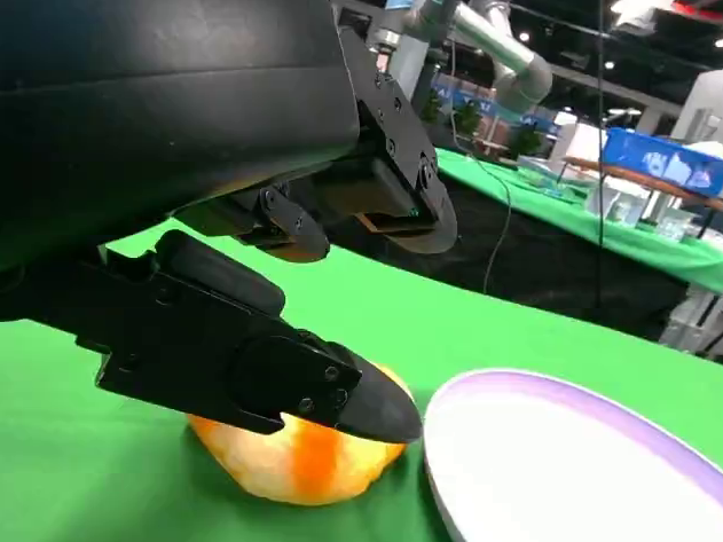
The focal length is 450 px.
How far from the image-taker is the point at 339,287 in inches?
16.03

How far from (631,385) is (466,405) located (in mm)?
213

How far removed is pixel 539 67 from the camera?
135.2cm

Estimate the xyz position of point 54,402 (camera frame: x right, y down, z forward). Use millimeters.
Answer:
(-134, 58, 196)

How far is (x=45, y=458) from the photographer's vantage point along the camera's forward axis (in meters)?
0.171

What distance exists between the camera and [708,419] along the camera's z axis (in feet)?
1.189

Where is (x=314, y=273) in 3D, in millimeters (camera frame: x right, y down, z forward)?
(-44, 2, 424)

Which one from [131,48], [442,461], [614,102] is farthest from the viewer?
[614,102]

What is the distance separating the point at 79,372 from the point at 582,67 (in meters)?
6.388

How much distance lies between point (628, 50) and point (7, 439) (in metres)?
6.531

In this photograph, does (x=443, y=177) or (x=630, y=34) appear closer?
(x=443, y=177)

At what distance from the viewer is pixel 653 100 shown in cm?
526.3

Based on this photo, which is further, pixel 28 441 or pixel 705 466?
pixel 705 466

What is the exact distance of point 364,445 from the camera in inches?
7.14

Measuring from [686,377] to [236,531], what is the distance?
0.460 m

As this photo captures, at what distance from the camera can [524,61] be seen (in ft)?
4.391

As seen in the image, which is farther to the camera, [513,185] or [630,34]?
[630,34]

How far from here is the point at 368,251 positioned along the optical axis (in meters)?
0.884

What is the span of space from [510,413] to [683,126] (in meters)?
1.471

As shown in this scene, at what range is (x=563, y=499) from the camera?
224 millimetres

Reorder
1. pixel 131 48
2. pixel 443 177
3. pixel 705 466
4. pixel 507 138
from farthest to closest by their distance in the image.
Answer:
pixel 507 138, pixel 443 177, pixel 705 466, pixel 131 48

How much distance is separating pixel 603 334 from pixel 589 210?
44.3 cm

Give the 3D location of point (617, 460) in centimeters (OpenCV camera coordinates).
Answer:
(15.3, 11.4, 26.5)
